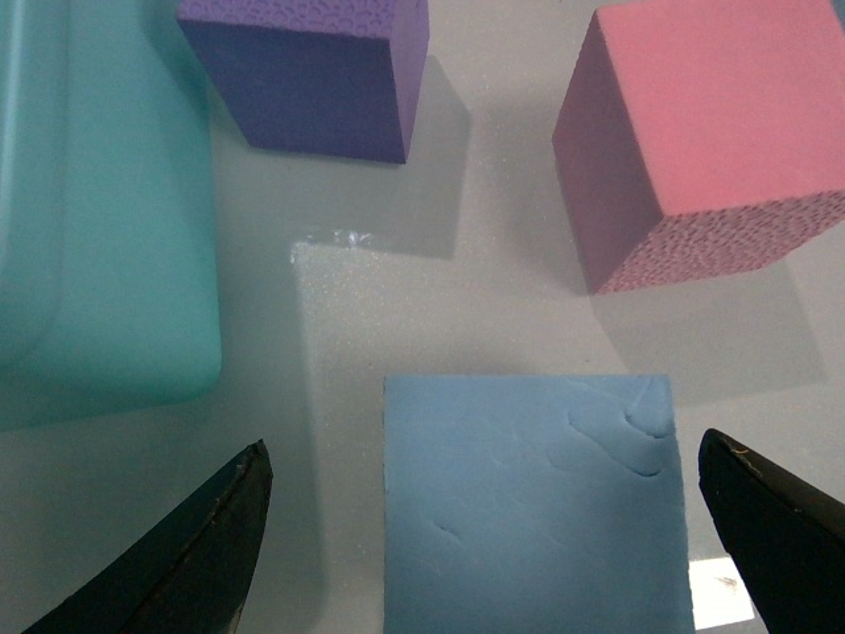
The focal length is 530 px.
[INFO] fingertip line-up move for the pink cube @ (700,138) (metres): right by 0.06; up by 0.05
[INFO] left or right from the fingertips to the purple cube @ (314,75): left
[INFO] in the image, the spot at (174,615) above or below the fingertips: below
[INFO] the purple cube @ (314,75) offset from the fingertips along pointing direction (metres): 0.09
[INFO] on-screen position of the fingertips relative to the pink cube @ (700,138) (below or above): below
